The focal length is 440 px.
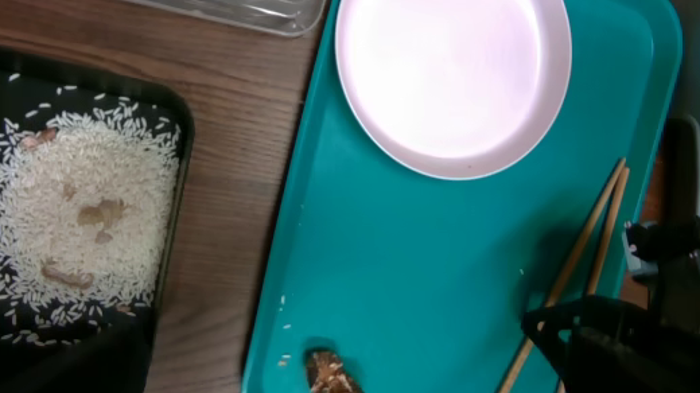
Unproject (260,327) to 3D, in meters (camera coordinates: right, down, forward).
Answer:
(-0.062, 0.091, 0.307)

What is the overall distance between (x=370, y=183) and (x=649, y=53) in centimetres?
28.2

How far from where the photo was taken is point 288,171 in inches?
11.74

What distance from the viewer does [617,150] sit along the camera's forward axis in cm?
37.8

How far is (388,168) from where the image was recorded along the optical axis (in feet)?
1.069

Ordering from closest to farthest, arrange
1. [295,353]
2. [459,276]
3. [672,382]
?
[672,382]
[295,353]
[459,276]

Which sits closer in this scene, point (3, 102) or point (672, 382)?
point (672, 382)

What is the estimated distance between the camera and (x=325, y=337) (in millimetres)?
328

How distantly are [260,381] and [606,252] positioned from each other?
310 mm

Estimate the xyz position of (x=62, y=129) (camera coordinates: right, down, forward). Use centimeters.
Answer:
(-17.5, -4.1, 26.8)

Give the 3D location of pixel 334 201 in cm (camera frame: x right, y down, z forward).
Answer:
(-1.1, 0.3, 31.8)

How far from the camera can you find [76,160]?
0.271 meters

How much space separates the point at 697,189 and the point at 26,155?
0.507 m

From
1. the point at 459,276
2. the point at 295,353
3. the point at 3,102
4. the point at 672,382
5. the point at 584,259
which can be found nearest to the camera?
the point at 672,382

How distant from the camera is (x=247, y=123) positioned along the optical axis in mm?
299

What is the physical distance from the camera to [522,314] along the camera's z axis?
370 mm

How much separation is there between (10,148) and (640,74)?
18.92 inches

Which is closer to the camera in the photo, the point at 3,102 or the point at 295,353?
the point at 3,102

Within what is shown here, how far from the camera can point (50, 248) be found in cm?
27.3

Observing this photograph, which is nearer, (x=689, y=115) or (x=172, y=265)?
(x=172, y=265)

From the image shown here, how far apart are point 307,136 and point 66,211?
158mm

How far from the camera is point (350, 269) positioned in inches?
12.89

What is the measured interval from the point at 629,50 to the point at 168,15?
0.372m
